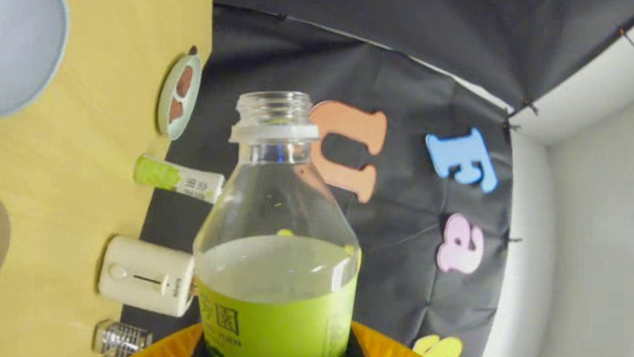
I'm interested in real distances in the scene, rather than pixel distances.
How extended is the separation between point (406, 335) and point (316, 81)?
98.1 centimetres

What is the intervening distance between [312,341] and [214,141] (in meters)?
0.79

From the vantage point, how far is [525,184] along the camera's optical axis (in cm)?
144.1

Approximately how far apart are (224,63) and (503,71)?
1100 mm

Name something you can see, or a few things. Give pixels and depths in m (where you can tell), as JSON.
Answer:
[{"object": "tabletop", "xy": [64, 158]}, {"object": "green label", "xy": [276, 297], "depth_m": 0.092}]

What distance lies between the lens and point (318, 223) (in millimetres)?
106

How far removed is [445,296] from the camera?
99.9 centimetres

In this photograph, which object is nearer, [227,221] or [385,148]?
[227,221]

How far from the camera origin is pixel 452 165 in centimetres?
113.0

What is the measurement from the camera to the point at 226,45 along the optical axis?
891 millimetres

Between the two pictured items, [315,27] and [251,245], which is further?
[315,27]

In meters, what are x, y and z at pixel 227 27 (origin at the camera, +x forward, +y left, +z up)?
(0.895, 0.270, 0.561)

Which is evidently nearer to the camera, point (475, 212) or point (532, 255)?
point (475, 212)

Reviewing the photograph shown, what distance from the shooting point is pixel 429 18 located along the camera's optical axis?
937 millimetres

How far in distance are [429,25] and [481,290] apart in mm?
1147

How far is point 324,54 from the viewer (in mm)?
988

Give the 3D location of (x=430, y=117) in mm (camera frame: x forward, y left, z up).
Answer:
(1143, -430, 266)

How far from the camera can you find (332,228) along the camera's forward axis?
0.354ft
